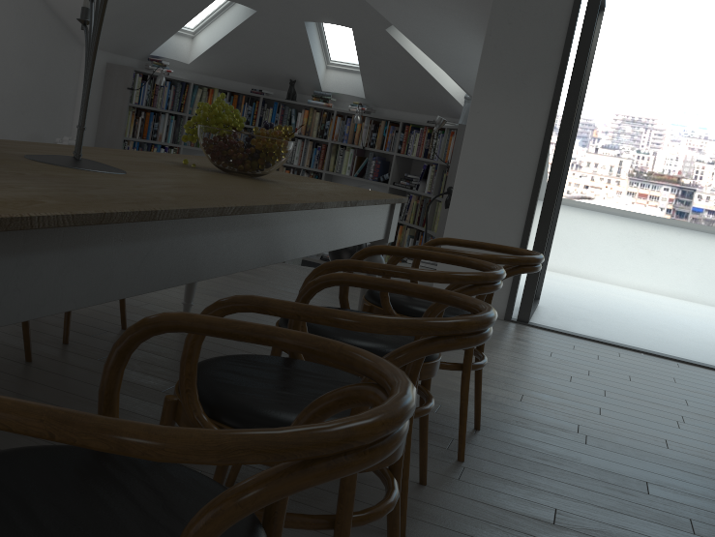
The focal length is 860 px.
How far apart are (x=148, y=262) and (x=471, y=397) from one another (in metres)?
2.34

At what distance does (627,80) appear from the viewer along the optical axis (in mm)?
21631

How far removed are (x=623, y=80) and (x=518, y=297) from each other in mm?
16252

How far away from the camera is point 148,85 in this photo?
9628 mm

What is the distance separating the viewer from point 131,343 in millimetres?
1277

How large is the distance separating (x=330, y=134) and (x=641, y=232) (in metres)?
3.81

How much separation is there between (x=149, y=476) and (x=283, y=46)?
939 cm

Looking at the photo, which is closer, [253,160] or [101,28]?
[101,28]

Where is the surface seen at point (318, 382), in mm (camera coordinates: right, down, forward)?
(-81, 237, 1786)

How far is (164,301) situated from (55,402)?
1748 millimetres

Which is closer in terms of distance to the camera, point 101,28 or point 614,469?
point 101,28

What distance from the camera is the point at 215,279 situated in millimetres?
5347

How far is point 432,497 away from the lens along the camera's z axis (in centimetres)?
259

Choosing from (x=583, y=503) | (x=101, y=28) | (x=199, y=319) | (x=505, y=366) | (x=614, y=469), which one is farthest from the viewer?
(x=505, y=366)

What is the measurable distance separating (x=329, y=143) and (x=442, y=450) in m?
7.89

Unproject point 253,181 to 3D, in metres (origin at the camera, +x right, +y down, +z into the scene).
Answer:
(-0.36, -0.30, 2.94)

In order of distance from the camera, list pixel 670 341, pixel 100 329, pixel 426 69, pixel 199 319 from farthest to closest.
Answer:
pixel 426 69
pixel 670 341
pixel 100 329
pixel 199 319

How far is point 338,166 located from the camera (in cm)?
1063

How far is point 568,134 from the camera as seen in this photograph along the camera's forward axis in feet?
18.8

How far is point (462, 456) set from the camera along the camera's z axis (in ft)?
9.67

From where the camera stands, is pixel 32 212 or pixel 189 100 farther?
pixel 189 100

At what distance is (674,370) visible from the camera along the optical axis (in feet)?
17.5

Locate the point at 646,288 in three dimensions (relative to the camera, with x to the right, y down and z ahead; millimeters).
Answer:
(3114, 217, 9418)
